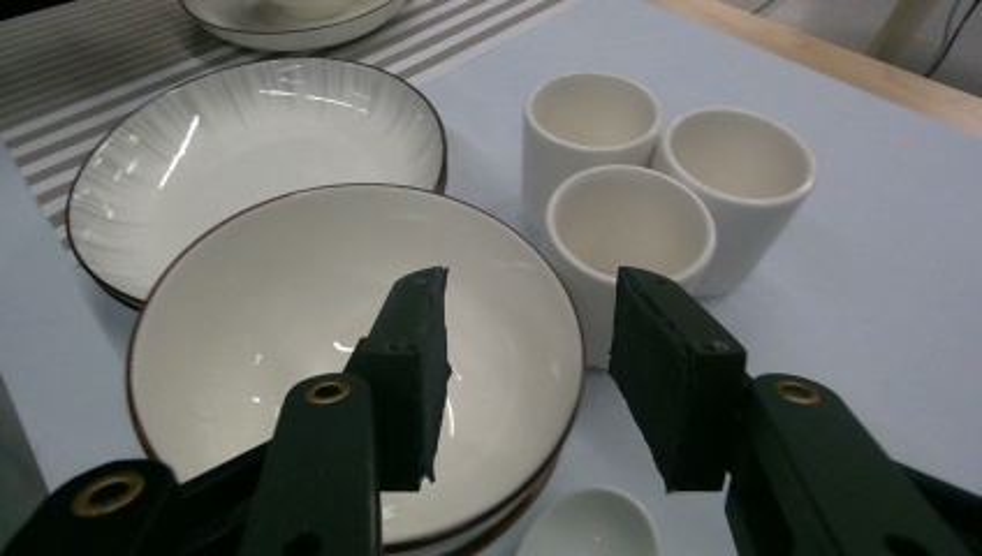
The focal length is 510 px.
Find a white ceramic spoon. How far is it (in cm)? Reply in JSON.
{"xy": [594, 524], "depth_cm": 17.4}
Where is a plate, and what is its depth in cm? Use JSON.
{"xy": [274, 128], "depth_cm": 30.2}
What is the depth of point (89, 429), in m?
0.211
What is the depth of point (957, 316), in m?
0.241
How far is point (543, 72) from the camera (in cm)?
36.5
